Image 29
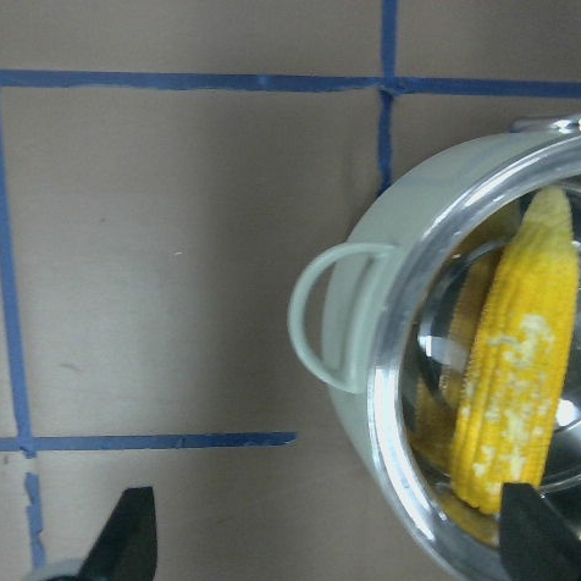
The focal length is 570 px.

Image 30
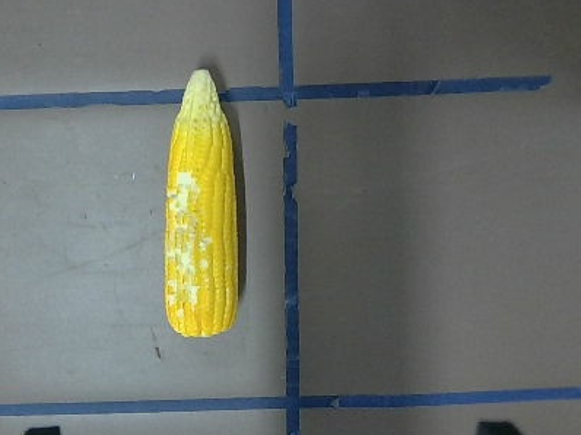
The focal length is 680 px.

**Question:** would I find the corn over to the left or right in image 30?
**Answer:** left

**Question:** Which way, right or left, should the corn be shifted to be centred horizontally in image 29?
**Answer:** left

